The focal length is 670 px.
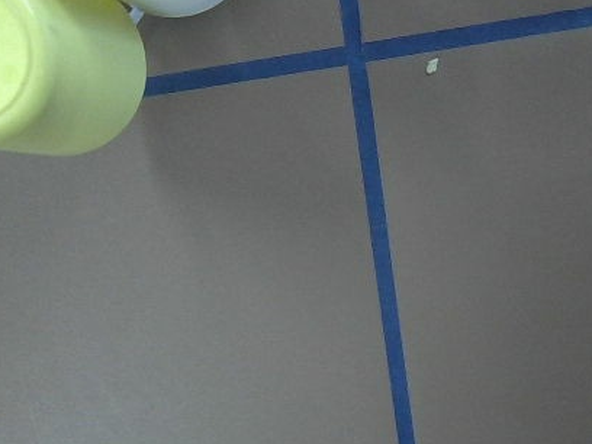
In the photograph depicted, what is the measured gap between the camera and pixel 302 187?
368 mm

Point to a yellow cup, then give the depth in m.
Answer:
(6, 48), 0.208 m

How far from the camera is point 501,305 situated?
374mm

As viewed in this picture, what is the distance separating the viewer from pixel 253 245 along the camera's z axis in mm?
375

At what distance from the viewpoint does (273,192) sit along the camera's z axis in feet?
1.212

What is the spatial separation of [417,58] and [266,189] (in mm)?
105

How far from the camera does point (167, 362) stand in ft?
1.275

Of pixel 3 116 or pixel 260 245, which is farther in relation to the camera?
pixel 260 245

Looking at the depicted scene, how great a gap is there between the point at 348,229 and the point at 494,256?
82 millimetres

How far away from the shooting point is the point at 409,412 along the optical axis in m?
0.387

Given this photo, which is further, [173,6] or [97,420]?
[97,420]

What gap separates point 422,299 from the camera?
0.375 metres

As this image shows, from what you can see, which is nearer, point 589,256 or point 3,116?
point 3,116

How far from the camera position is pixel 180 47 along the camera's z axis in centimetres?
35.9

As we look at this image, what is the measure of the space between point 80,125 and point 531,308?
25.8cm

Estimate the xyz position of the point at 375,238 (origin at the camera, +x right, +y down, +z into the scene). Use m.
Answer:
(0.044, 0.009, 0.371)

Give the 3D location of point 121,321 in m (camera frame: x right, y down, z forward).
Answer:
(-0.099, 0.056, 0.386)

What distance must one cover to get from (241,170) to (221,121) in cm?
2.8
